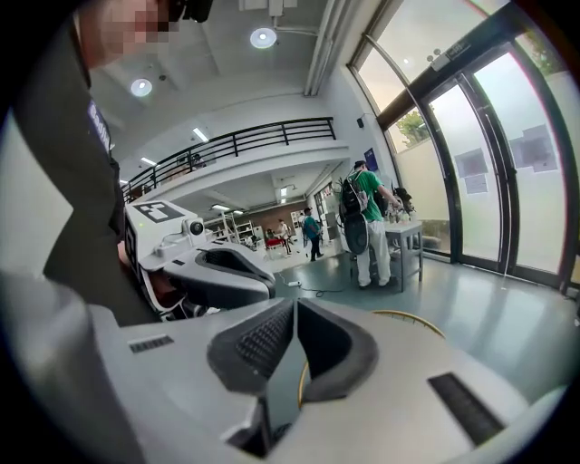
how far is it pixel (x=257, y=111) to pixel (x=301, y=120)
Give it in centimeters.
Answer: ~110.5 cm
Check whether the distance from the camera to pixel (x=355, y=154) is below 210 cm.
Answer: No
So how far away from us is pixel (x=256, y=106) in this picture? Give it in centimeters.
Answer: ~269.3 cm
